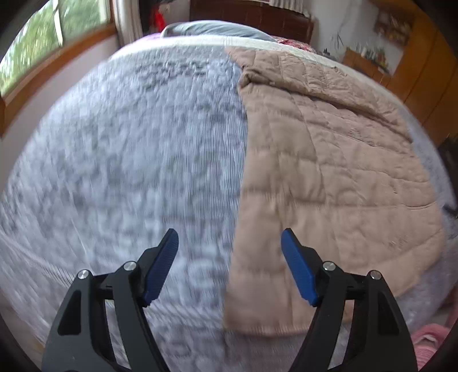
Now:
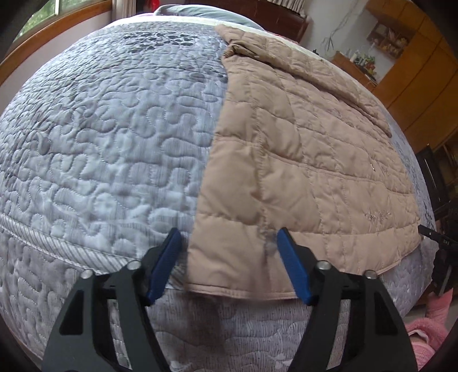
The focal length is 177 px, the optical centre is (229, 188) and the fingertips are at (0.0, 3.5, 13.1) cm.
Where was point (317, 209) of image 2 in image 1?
[336, 251]
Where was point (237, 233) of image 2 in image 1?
[265, 284]
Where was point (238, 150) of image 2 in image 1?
[264, 207]
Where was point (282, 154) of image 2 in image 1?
[305, 200]
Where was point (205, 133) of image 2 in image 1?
[232, 184]
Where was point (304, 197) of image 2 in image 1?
[324, 242]
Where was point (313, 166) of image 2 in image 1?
[335, 206]
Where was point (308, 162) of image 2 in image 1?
[330, 203]
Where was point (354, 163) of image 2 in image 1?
[376, 192]
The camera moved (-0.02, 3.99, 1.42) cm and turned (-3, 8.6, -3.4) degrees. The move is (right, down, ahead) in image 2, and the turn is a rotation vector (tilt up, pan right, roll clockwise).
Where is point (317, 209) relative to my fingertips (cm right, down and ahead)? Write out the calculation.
Same point in image 1: (336, 251)
Lens distortion: too large to triangulate
Depth by eye ≈ 14.8 cm
Right of the camera ≈ 8.1 cm
Down from the camera ≈ 1.9 cm
Offset = (right, down, depth) - fingertips = (8.1, 1.9, 14.8) - (0.0, 3.5, 13.1) = (8.1, -1.6, 1.7) cm
Is that point where the fingertips would close? no
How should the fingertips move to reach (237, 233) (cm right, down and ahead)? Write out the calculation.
Same point in image 1: (265, 284)
Lens distortion: too large to triangulate
Depth by eye ≈ 11.7 cm
Right of the camera = (x - centre x) × depth / focal length = (237 - 229) × 11.7 / 177 = 0.5 cm
Down from the camera = (y - centre y) × depth / focal length = (233 - 188) × 11.7 / 177 = 3.0 cm
Offset = (right, down, depth) - fingertips = (0.5, 3.0, 11.7) - (0.0, 3.5, 13.1) = (0.5, -0.5, -1.4) cm
Is that point where the fingertips would close? yes
